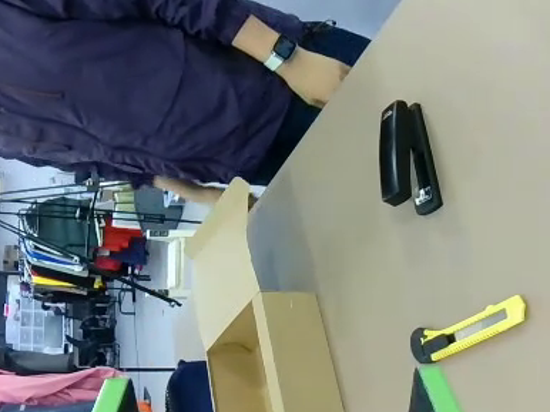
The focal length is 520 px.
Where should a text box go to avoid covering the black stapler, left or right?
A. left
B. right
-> A
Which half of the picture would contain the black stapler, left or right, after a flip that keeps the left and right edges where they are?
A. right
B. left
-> A
